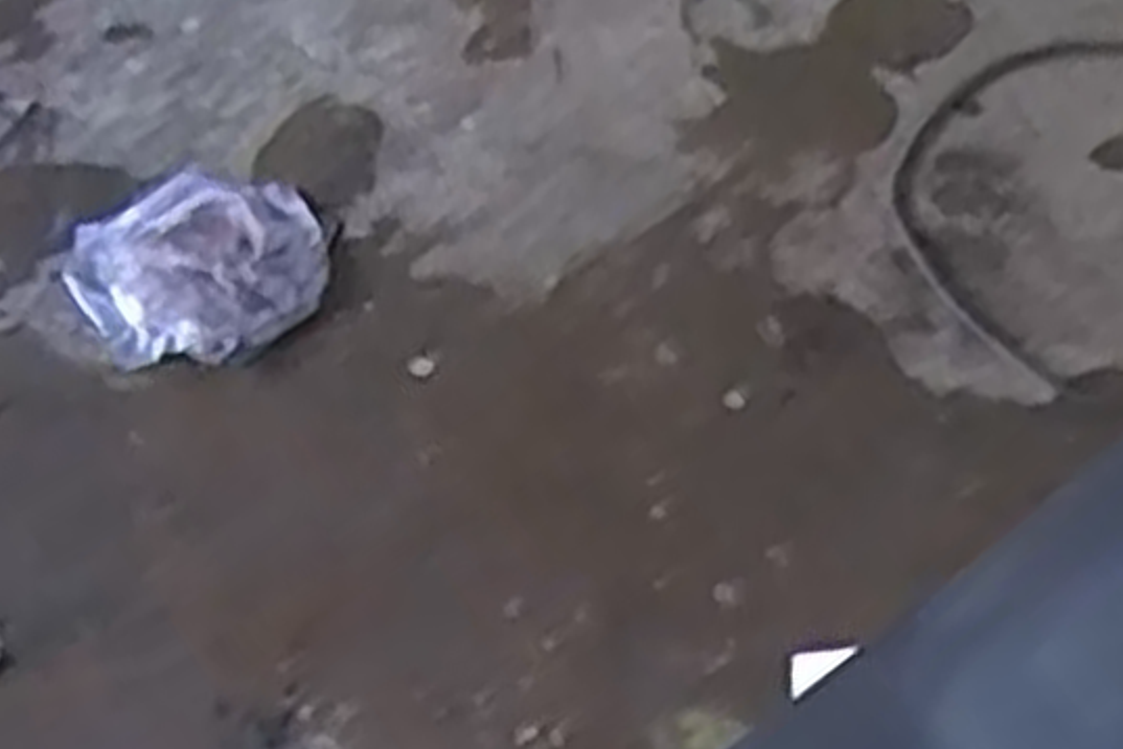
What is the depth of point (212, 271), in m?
1.275
